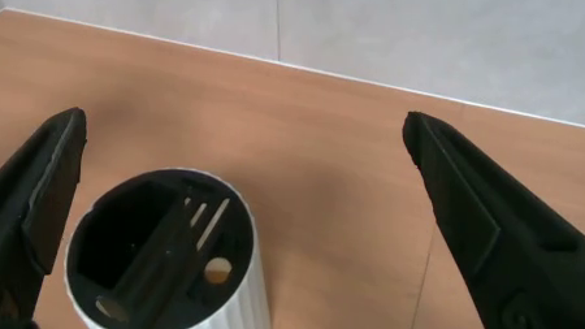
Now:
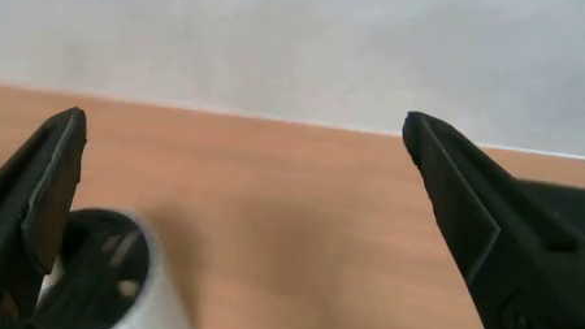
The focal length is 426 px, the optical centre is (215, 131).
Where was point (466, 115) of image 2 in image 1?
out of view
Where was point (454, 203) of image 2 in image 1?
on the gripper
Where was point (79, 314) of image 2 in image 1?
[169, 291]
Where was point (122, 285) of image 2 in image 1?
[215, 263]
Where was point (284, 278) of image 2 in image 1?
[367, 260]
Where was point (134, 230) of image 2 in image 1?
[225, 199]
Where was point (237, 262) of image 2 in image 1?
[314, 235]
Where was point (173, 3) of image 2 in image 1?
out of view
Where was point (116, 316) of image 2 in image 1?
[210, 299]
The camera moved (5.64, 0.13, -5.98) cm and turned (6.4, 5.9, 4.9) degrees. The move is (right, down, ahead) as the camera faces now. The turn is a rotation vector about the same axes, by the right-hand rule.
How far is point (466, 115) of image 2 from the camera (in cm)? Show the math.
Same point in image 1: out of view, so can't triangulate
Estimated depth ~ 73.1 cm
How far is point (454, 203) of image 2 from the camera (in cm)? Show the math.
Same point in image 1: it moves with the camera, so can't triangulate
Estimated depth ~ 9.6 cm
